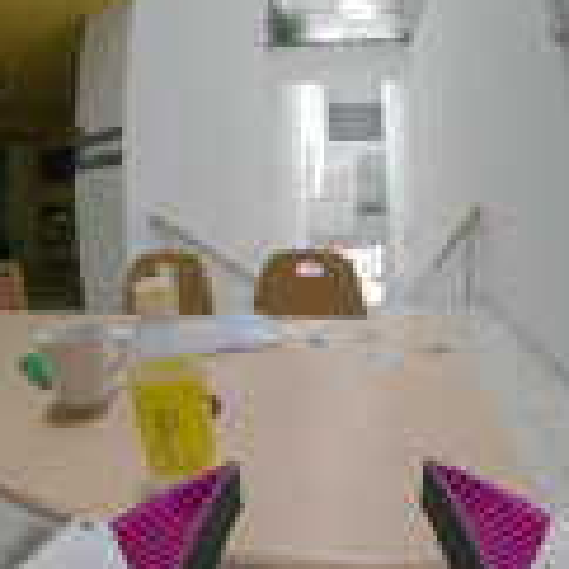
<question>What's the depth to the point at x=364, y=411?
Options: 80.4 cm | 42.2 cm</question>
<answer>42.2 cm</answer>
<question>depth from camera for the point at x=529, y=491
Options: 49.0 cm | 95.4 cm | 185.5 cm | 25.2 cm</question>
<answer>25.2 cm</answer>
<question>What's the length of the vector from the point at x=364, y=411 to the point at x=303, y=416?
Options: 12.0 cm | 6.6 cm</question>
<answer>6.6 cm</answer>
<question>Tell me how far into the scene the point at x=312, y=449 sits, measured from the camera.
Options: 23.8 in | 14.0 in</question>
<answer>14.0 in</answer>
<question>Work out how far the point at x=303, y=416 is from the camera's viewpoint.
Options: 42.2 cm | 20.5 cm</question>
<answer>42.2 cm</answer>
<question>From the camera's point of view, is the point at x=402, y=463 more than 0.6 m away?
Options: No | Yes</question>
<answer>No</answer>
